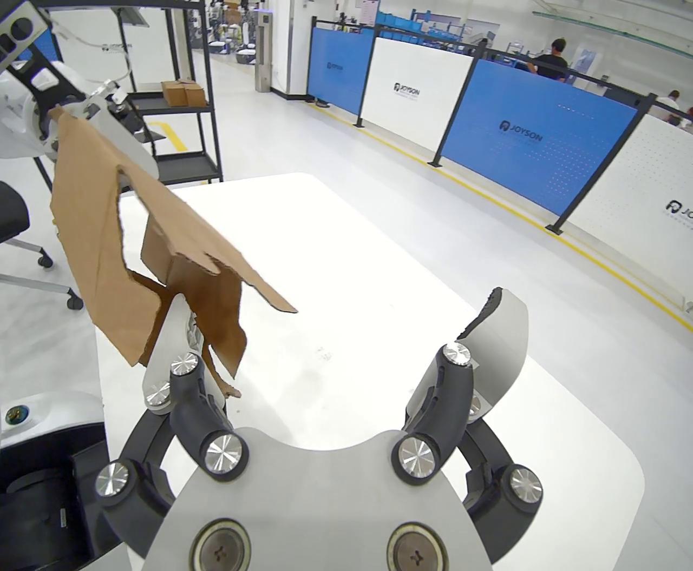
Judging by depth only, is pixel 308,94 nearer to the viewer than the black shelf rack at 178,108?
No

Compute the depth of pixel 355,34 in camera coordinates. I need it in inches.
Roughly 118.9 in.

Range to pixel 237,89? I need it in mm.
It's 4160 mm away.

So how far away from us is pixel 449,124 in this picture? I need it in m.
Roughly 2.618 m from the viewpoint.

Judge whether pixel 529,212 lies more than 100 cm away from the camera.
Yes

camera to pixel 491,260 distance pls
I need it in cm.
I'd say 175.1 cm.

